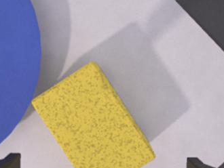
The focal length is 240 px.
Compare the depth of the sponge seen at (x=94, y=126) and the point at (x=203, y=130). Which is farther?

the point at (x=203, y=130)

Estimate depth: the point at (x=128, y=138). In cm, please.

19.5 centimeters

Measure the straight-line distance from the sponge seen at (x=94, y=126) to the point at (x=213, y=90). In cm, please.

11.9 centimeters

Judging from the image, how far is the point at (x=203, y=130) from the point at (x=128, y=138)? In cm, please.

8.2 centimeters

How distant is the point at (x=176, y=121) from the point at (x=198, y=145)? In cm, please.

3.1 centimeters

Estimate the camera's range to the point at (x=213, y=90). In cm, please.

22.9 centimeters

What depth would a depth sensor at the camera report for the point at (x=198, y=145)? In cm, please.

23.3 centimeters

